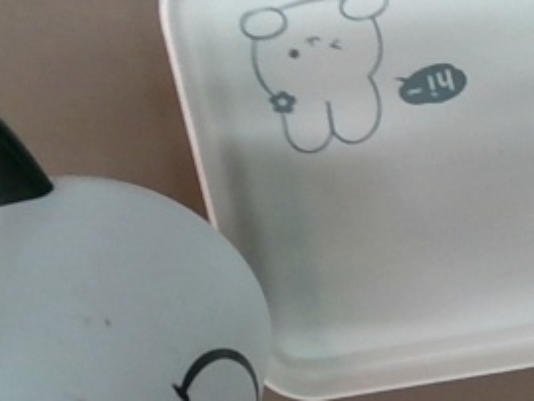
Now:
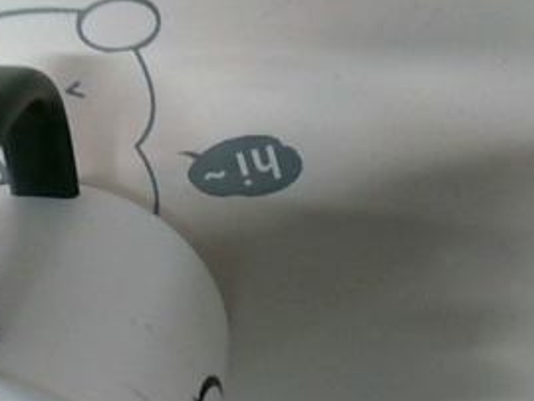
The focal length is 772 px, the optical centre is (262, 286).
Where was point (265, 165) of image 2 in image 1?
[444, 82]
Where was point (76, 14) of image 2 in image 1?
[340, 0]
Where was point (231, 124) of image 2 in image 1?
[425, 58]
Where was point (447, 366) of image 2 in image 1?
out of view
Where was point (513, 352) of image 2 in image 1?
out of view
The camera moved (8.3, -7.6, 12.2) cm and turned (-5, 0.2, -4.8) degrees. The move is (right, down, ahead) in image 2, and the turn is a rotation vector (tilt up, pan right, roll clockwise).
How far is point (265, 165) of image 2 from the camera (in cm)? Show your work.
Same point in image 1: (444, 82)
Lens distortion: small
With the camera's turn undone = (444, 82) rotated by (5, -0.2, 4.8) degrees = (466, 25)
Parallax in x = 466 - 265 = 201 px
Pixels from centre = 466 - 262 = 204 px
Depth = (focal length * move right - pixels from centre * move ahead) / parallax = (772 * 8.3 - 204 * 12.2) / 201 = (6407.6 - 2488.8) / 201 = 3918.8 / 201 = 19.5 cm
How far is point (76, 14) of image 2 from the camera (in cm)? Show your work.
Same point in image 1: (340, 0)
Lens distortion: small
With the camera's turn undone = (340, 0) rotated by (5, -0.2, 4.8) degrees = (368, -71)
Parallax in x = 368 - 76 = 292 px
Pixels from centre = 368 - 262 = 106 px
Depth = (focal length * move right - pixels from centre * move ahead) / parallax = (772 * 8.3 - 106 * 12.2) / 292 = (6407.6 - 1293.2) / 292 = 5114.4 / 292 = 17.5 cm
